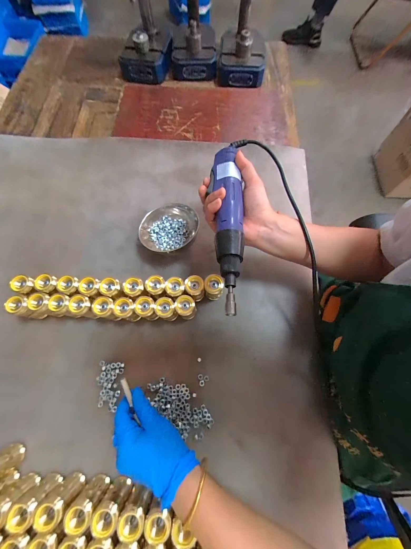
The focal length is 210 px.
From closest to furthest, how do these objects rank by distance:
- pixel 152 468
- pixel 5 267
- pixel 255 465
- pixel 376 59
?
1. pixel 152 468
2. pixel 255 465
3. pixel 5 267
4. pixel 376 59

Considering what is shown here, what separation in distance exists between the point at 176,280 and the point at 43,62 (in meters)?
0.801

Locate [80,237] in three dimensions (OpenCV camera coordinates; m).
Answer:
(-0.252, -0.075, 0.427)

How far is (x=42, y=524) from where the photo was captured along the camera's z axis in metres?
0.251

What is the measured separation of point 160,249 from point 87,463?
1.171 ft

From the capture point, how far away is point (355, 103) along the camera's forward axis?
3.898 ft

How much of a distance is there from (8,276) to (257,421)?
50.8 centimetres

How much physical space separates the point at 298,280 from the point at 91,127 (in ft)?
2.133

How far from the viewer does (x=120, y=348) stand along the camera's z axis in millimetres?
365

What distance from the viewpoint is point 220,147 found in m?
0.497

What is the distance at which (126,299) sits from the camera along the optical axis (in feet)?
1.098

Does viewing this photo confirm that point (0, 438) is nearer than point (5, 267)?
Yes

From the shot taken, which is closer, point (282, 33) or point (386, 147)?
point (386, 147)

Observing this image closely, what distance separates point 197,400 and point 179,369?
0.181 feet

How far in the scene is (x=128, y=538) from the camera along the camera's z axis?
25.0cm

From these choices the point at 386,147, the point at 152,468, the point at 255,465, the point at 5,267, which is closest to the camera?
the point at 152,468

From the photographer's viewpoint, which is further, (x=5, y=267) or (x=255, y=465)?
(x=5, y=267)

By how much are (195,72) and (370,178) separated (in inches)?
46.35

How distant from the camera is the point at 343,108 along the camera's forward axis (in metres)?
1.163

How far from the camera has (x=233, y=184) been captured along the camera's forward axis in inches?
11.57

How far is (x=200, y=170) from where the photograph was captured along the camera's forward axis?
47.0cm

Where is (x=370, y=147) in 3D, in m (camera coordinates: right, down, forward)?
(0.978, -0.754, 1.255)

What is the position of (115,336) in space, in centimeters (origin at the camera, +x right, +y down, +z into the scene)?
(-15.9, 10.8, 37.1)
